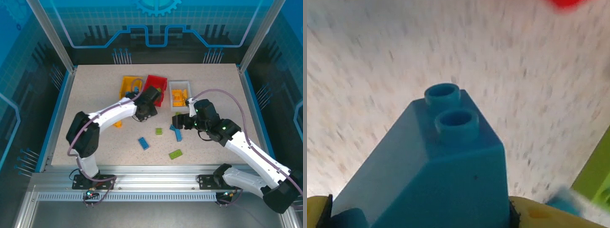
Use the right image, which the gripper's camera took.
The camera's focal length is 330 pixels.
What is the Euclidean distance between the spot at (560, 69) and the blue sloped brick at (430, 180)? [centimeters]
Best guess: 16.1 cm.
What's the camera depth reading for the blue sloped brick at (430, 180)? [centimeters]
The depth is 7.1 cm.
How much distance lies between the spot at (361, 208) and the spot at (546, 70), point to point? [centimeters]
~15.6 cm
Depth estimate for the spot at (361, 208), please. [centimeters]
It's about 8.1 cm away.
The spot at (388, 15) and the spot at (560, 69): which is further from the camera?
The farther one is the spot at (560, 69).
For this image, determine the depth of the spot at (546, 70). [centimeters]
20.7 cm from the camera.
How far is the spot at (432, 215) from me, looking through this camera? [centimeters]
I'd estimate 7.5 cm.
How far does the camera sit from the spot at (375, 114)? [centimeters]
Roughly 17.4 cm from the viewpoint.
